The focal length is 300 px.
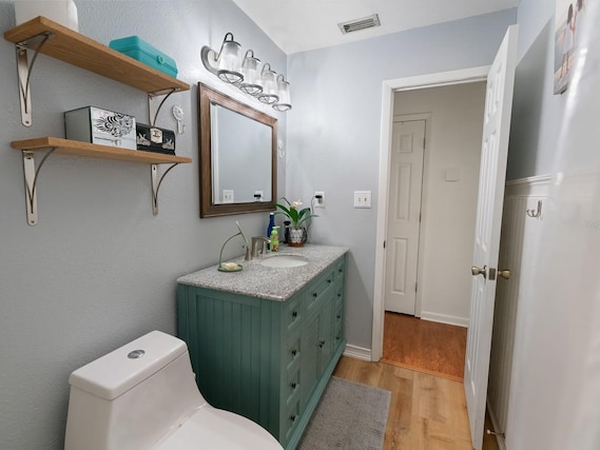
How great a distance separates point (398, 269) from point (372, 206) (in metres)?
1.20

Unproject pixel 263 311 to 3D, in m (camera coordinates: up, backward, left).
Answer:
(-0.36, -1.23, 0.16)

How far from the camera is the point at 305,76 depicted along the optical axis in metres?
2.32

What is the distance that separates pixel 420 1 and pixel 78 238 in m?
2.12

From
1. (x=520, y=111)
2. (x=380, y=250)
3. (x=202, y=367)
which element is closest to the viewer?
(x=202, y=367)

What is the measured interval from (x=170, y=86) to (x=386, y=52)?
1.60m

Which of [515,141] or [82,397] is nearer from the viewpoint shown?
[82,397]

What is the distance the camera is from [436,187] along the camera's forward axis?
291cm

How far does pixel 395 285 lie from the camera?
10.4ft

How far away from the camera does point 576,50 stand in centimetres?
69

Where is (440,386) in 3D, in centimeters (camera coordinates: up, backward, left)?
(-108, -203, -93)

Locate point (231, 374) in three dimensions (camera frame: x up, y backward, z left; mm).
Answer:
(-676, -1332, 311)

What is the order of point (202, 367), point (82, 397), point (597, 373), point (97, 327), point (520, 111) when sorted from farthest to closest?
point (520, 111) > point (202, 367) > point (97, 327) > point (82, 397) > point (597, 373)

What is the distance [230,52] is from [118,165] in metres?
0.79

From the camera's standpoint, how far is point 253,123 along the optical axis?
1950mm

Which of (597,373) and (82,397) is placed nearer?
(597,373)

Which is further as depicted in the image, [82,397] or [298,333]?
[298,333]

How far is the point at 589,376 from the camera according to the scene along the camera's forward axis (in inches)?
19.3

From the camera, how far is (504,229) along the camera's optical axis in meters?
1.73

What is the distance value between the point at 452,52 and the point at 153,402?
2468 millimetres

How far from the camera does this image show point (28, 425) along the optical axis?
0.88 m

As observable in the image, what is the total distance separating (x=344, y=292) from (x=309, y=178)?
3.06 feet

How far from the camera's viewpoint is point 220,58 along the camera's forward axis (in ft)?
4.78
